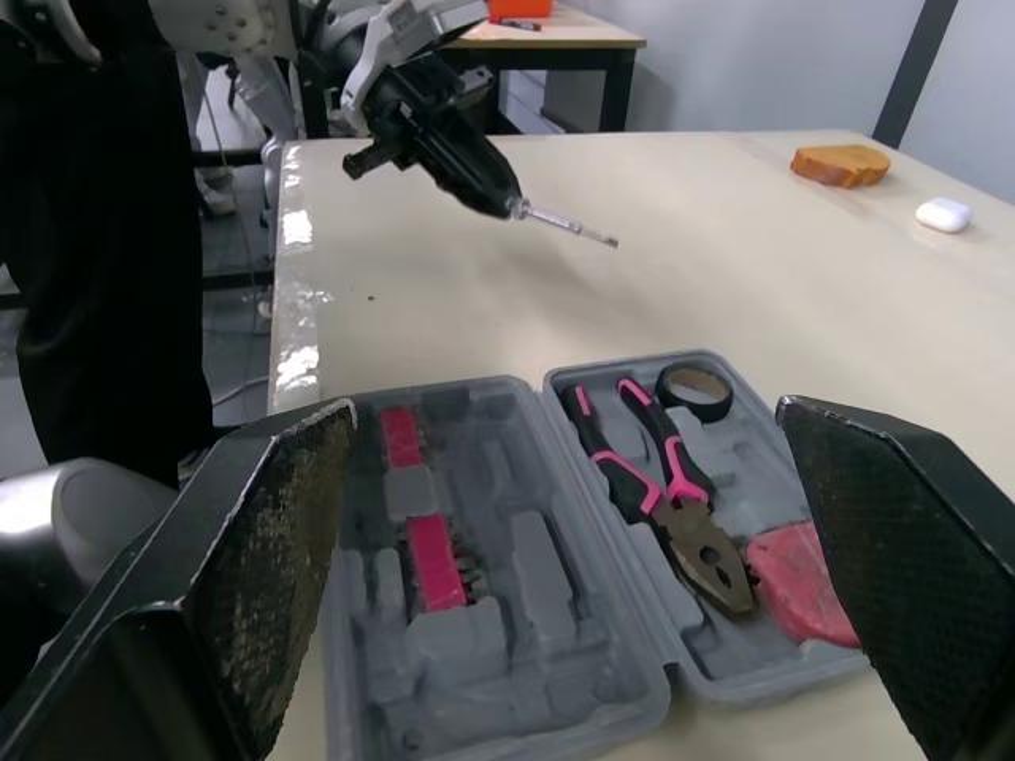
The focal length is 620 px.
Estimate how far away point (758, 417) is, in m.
0.35
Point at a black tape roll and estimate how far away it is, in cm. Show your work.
Position in the image: (677, 376)
Opposite edges: (659, 381), (730, 405)
Size in the image = sqrt((730 - 659)**2 + (405 - 381)**2) = 75 px
True size ~ 4.1 cm
Depth = focal length * true size / size in the image = 620 * 4.1 / 75 = 33.9 cm
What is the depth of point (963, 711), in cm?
6.1
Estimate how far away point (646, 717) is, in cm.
21.2
